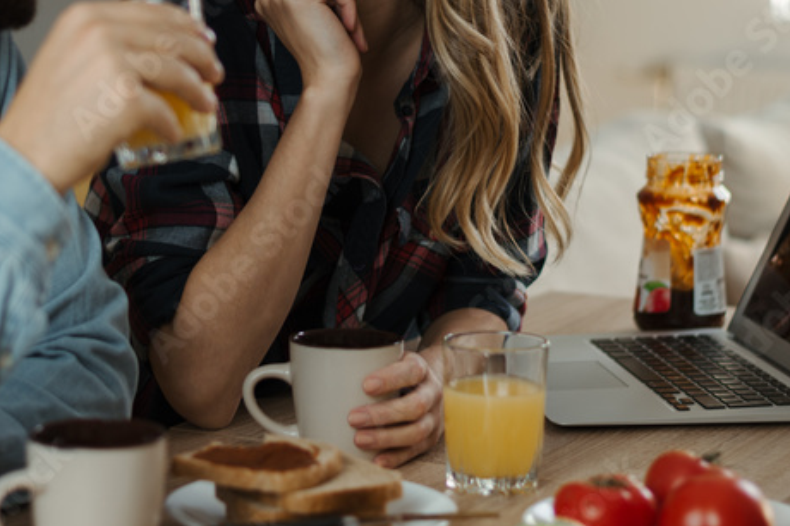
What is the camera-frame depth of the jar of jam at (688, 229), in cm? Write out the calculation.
Edges: (685, 152), (679, 328)
Actual size across the line of sight ≈ 17.8 cm
Apparent size = √((685 − 679)² + (328 − 152)²) = 176 px
Focal length ≈ 1620 px
Distance = focal length × actual size / apparent size = 1620 × 17.8 / 176 = 163.8 cm
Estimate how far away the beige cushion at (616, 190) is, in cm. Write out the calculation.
Edges: (665, 111), (573, 292)
Actual size across the line of sight ≈ 34.0 cm
Apparent size = √((665 − 573)² + (292 − 111)²) = 203 px
Distance = focal length × actual size / apparent size = 1620 × 34.0 / 203 = 271.3 cm
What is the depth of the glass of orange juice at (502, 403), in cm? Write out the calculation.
Edges: (495, 331), (495, 494)
Actual size across the line of sight ≈ 11.6 cm
Apparent size = 494 − 331 = 163 px
Distance = focal length × actual size / apparent size = 1620 × 11.6 / 163 = 115.3 cm
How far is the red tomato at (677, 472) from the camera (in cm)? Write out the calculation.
Edges: (652, 493), (718, 452)
Actual size across the line of sight ≈ 5.1 cm
Apparent size = √((718 − 652)² + (493 − 452)²) = 78 px
Distance = focal length × actual size / apparent size = 1620 × 5.1 / 78 = 105.9 cm
